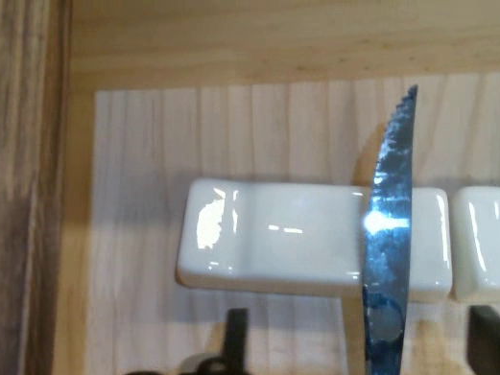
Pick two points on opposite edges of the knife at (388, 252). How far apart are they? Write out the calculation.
True size ~ 1.7 cm
Endpoints: (363, 251), (409, 253)
Apparent size = sqrt((409 - 363)**2 + (253 - 251)**2) = 46 px
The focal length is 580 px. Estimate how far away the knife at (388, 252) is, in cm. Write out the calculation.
Distance = focal length * true size / apparent size = 580 * 1.7 / 46 = 21.4 cm
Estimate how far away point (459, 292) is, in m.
0.23
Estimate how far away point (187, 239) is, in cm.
22.7
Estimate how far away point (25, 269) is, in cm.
13.6
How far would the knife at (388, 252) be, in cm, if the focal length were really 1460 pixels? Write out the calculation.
Distance = focal length * true size / apparent size = 1460 * 1.7 / 46 = 54.0 cm
